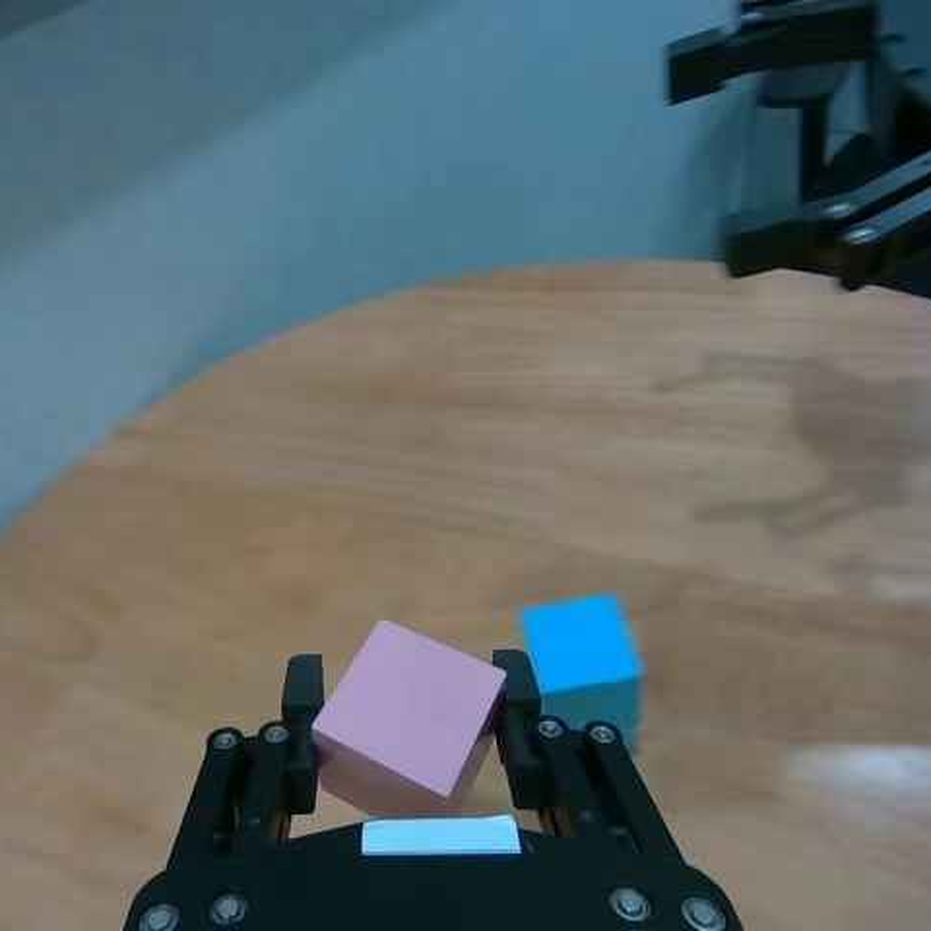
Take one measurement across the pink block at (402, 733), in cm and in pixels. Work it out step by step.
Physical size: about 3.9 cm
Edges: (364, 812), (446, 647)
Size in the image = sqrt((446 - 364)^2 + (812 - 647)^2) = 184 px
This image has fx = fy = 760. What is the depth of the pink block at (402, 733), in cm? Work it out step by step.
Distance = focal length * physical size / size in the image = 760 * 3.9 / 184 = 16.1 cm
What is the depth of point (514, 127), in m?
0.704
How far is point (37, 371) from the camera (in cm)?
42.8
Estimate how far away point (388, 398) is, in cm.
43.2
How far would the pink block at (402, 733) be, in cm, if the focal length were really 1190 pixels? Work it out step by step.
Distance = focal length * physical size / size in the image = 1190 * 3.9 / 184 = 25.2 cm
